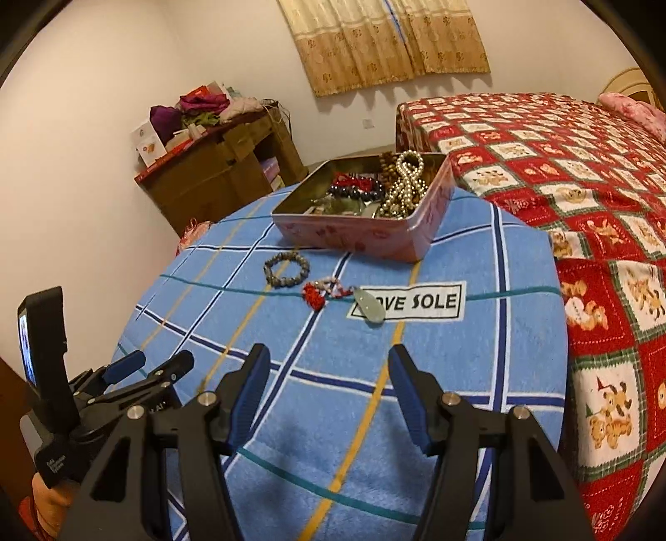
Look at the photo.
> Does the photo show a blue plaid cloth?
Yes
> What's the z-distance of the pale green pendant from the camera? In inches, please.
Approx. 8.2 inches
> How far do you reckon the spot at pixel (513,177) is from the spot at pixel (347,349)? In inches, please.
Approx. 13.7 inches
